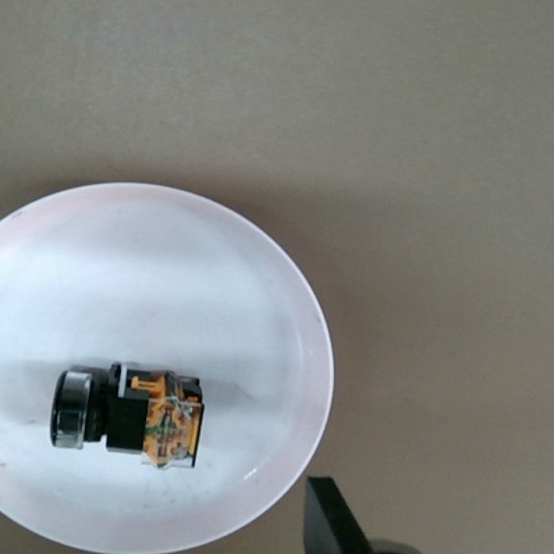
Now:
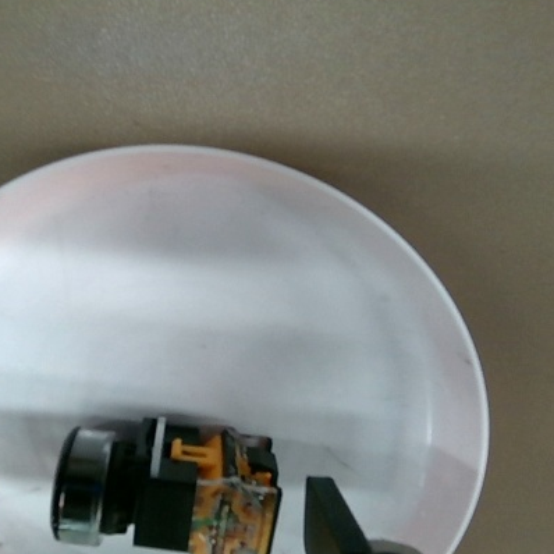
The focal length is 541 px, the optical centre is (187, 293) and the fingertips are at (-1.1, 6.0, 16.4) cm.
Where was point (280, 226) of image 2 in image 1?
[204, 235]
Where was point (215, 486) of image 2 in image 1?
[160, 403]
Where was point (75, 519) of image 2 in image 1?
[68, 430]
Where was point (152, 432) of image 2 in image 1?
[118, 372]
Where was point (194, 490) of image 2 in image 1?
[147, 406]
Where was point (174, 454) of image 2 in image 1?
[133, 385]
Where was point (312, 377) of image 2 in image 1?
[225, 335]
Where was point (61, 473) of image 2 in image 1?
[57, 400]
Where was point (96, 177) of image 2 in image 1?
[83, 201]
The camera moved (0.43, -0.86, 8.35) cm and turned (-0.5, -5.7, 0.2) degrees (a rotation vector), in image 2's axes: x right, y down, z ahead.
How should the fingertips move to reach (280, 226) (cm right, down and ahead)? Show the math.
Match in image 1: (204, 235)
Lens distortion: small
Corrected for the turn = (204, 235) rotated by (0.5, 5.7, -0.2) degrees = (258, 230)
Parallax in x = 258 − 280 = -22 px
Pixels from centre = 258 − 187 = 71 px
Depth = (focal length × move right − pixels from centre × move ahead) / parallax = (541 × 0.43 − 71 × 8.35) / (-22) = (232.63 − 592.85) / (-22) = -360.22 / (-22) = 16.4 cm
Right of the camera = (x − centre x) × depth / focal length = (280 − 187) × 16.4 / 541 = 2.8 cm
Down from the camera = (y − centre y) × depth / focal length = (226 − 293) × 16.4 / 541 = -2.0 cm
From the fingertips = (right, down, depth) − fingertips = (2.8, -2.0, 16.4) − (-1.1, 6.0, 16.4) = (3.9, -8.0, 0.0) cm
Between the fingers? no
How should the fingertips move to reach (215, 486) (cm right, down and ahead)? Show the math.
Match in image 1: (160, 403)
Lens distortion: small
Corrected for the turn = (160, 403) rotated by (0.5, 5.7, -0.2) degrees = (214, 398)
Parallax in y = 398 − 486 = -88 px
Pixels from centre = 398 − 293 = 105 px
Depth = (focal length × move down − pixels from centre × move ahead) / parallax = (541 × (-0.86) − 105 × 8.35) / (-88) = (-465.26 − 876.75) / (-88) = -1342.01 / (-88) = 15.3 cm
Right of the camera = (x − centre x) × depth / focal length = (215 − 187) × 15.3 / 541 = 0.8 cm
Down from the camera = (y − centre y) × depth / focal length = (486 − 293) × 15.3 / 541 = 5.5 cm
From the fingertips = (right, down, depth) − fingertips = (0.8, 5.5, 15.3) − (-1.1, 6.0, 16.4) = (1.9, -0.5, -1.1) cm
Between the fingers? yes
